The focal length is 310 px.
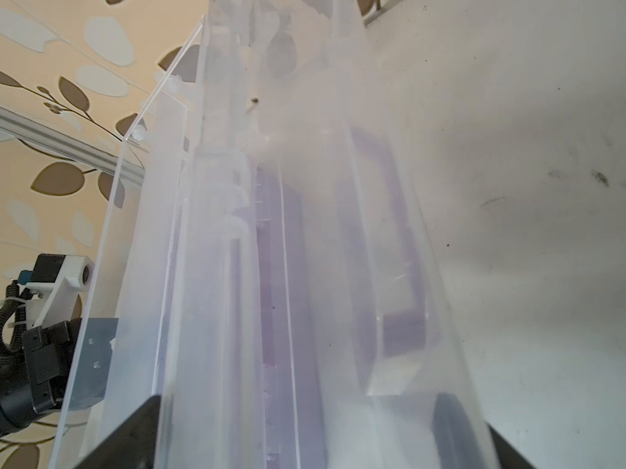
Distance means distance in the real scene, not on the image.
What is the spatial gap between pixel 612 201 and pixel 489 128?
8.0 cm

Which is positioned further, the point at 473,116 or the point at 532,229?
the point at 473,116

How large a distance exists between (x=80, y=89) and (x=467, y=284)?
2.146 ft

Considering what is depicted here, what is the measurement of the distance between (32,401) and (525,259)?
38.2 centimetres

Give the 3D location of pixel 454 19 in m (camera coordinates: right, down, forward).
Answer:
(0.116, -0.166, 0.259)

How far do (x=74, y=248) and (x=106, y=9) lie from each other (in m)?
0.504

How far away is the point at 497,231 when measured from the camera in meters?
0.193

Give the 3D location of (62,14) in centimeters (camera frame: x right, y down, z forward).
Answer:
(-32.9, -26.9, 39.5)

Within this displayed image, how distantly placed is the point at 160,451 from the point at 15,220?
0.784 meters

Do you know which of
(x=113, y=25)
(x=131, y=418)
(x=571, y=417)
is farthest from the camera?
(x=113, y=25)

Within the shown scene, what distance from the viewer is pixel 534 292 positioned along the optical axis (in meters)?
0.172

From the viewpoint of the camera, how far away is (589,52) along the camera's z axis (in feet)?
0.612

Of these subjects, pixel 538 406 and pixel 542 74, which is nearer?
pixel 538 406

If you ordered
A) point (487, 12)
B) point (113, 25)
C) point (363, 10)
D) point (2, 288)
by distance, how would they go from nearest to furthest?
point (487, 12) < point (363, 10) < point (113, 25) < point (2, 288)

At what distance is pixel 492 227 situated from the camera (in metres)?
0.196

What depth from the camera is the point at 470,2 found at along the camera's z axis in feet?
0.830

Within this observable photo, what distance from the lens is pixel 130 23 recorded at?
0.399 meters

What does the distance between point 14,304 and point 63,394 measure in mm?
99

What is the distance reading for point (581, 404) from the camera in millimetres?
148

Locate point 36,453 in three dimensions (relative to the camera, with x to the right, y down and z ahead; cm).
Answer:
(-54.9, 40.6, 59.0)

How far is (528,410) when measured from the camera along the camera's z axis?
160 millimetres

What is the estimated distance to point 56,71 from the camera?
19.24 inches

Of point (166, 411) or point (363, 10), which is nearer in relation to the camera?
point (166, 411)
